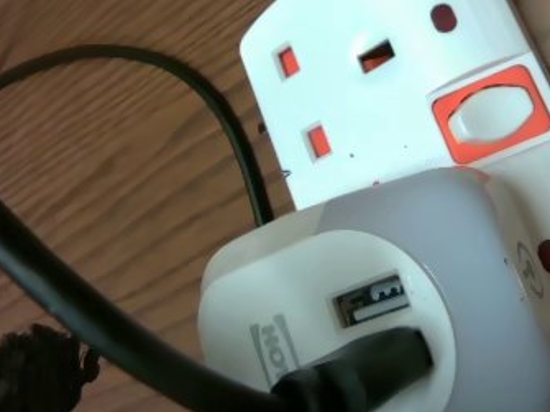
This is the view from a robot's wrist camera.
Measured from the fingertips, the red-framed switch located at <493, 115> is 57 mm away.
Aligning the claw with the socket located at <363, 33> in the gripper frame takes 5 mm right and 47 mm up.
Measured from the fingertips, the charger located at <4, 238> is 59 mm away.
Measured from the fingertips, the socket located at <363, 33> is 71 mm away.
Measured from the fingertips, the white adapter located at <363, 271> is 20 mm away.
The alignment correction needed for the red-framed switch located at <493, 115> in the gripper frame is 32 mm right and 34 mm up.
